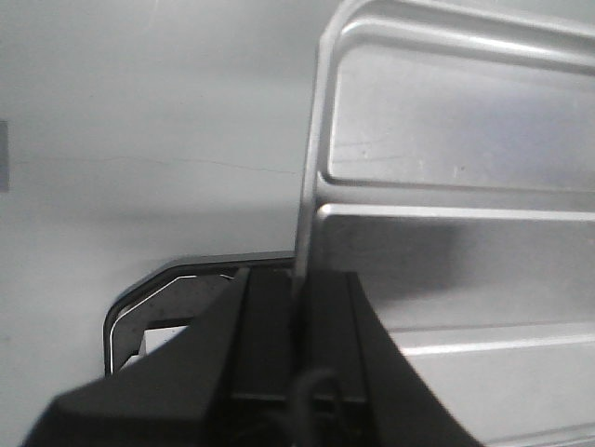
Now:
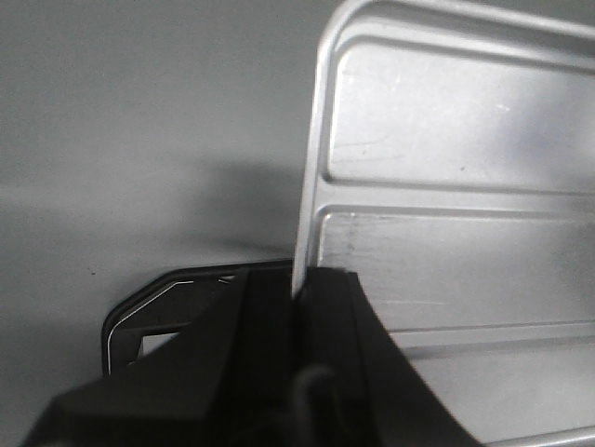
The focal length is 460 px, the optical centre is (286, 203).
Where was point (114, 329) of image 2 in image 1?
[116, 324]
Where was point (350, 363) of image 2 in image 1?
on the gripper
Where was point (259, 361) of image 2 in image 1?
on the gripper
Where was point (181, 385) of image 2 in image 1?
on the gripper
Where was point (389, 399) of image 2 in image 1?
on the gripper
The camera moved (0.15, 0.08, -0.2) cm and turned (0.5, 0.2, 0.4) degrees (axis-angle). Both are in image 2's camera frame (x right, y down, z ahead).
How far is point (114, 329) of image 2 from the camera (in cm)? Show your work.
In image 1: (116, 324)
Lens distortion: small
Corrected for the turn = (116, 324) rotated by (-0.5, -0.2, -0.4) degrees = (115, 330)
Disparity in x = 115 − 114 = 1 px, too small to triangulate
Depth by eye ≈ 86.6 cm
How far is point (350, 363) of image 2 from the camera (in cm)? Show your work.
In image 1: it moves with the camera, so can't triangulate
Depth by eye ≈ 8.2 cm
